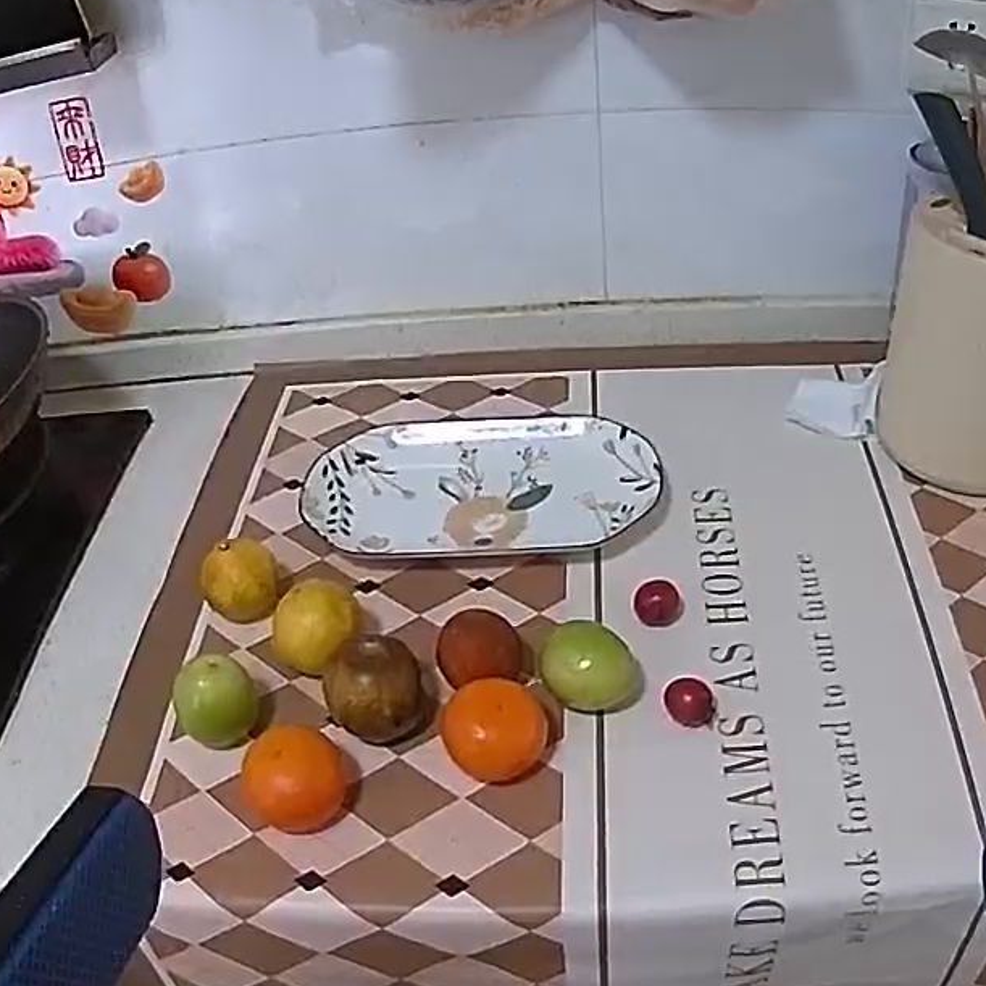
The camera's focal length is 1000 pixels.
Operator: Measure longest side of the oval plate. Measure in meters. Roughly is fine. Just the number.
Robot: 0.28
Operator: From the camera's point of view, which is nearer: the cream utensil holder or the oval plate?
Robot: cream utensil holder
